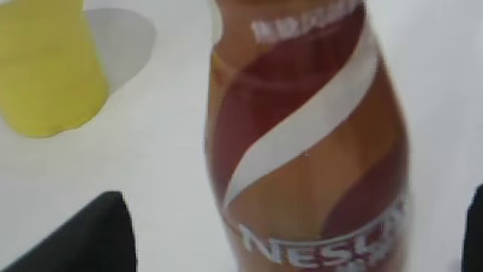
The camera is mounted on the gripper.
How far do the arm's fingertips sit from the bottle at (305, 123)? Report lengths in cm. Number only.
2.6
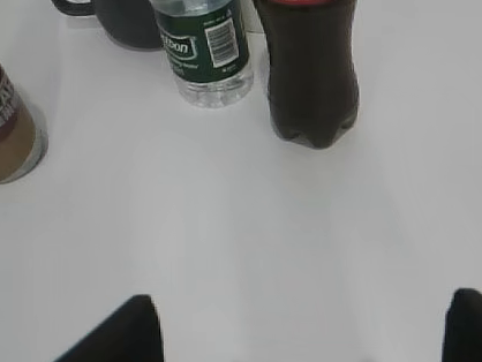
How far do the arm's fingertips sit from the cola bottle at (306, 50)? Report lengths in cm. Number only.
21.5
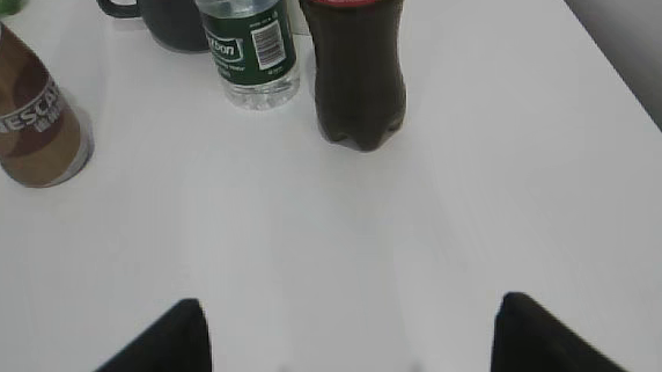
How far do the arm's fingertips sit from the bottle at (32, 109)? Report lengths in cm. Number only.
28.5
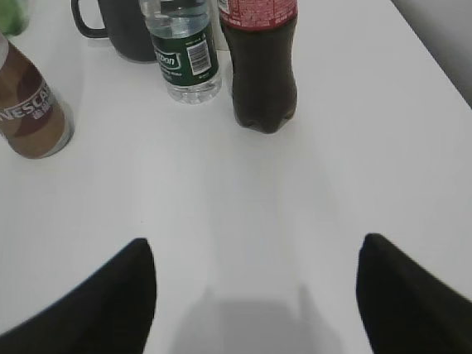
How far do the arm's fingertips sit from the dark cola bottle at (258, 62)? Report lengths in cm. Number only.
21.5
